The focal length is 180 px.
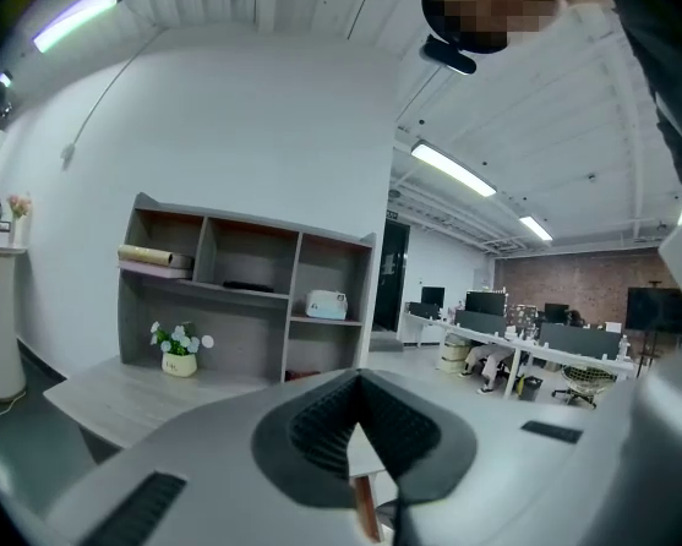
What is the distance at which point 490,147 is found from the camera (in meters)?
1.453

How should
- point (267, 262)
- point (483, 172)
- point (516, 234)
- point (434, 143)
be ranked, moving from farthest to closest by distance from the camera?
point (516, 234) → point (483, 172) → point (434, 143) → point (267, 262)

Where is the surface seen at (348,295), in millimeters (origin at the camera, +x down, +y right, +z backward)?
(88, 28, -704)

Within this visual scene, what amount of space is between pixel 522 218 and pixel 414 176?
183.1 centimetres

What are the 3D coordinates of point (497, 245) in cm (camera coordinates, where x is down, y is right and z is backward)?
(-75.4, 398.0, -376.7)

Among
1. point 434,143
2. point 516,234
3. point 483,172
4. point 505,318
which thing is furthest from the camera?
point 516,234

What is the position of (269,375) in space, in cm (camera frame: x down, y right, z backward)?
(38.0, -27.1, -61.6)

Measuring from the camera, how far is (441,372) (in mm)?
2214

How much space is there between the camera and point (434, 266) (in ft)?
12.137

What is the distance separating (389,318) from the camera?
3.593 m

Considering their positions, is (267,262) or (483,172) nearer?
(267,262)

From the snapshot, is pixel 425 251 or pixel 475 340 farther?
pixel 425 251

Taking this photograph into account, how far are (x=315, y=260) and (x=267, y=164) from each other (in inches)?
16.42

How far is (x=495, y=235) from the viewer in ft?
10.790

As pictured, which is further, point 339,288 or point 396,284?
point 396,284

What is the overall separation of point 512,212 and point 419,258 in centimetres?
194.1

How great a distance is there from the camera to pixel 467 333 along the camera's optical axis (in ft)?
6.453

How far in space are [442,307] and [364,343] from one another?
2.535 metres

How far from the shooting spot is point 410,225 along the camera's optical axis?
3.635 meters

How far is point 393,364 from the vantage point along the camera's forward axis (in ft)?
8.262

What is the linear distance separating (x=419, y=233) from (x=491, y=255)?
2.565 m

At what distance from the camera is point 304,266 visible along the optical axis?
67.0cm

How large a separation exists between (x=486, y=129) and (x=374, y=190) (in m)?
1.765
